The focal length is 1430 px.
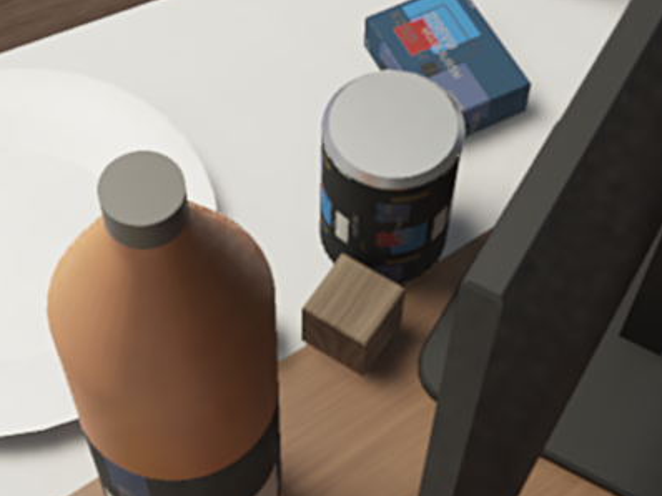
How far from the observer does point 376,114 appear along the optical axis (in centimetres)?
73.9

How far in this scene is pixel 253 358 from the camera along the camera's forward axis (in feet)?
1.747

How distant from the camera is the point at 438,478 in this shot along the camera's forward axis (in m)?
0.319

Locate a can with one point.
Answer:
(390, 172)

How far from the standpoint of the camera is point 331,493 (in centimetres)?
75.1

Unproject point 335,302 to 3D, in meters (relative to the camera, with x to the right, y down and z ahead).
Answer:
(0.002, 0.029, 0.762)

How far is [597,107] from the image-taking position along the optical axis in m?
0.264

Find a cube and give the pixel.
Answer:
(351, 315)

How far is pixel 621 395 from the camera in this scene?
772mm

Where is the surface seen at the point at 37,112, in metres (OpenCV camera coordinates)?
(-0.176, -0.081, 0.856)

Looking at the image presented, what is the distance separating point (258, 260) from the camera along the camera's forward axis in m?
0.543

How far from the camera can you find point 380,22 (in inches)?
34.36

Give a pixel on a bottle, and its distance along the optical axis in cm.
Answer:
(173, 373), 51.6 cm
